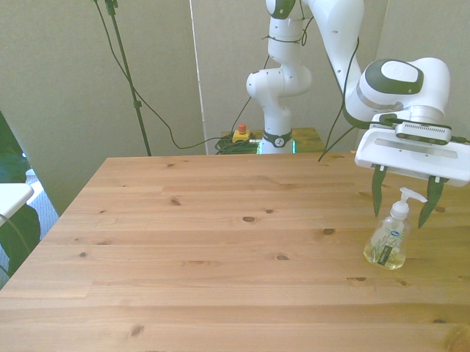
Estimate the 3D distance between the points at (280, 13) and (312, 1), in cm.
11.4
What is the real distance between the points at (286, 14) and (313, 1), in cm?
11.3
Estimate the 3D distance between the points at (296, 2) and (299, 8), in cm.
2.2
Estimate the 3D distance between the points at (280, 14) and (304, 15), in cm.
7.3
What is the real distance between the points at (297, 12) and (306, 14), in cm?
3.2
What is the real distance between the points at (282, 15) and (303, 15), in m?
0.069
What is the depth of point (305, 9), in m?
0.790
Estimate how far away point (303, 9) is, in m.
0.788
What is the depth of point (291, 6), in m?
0.759
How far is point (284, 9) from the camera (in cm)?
77.3
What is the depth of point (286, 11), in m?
0.778
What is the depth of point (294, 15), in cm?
80.9
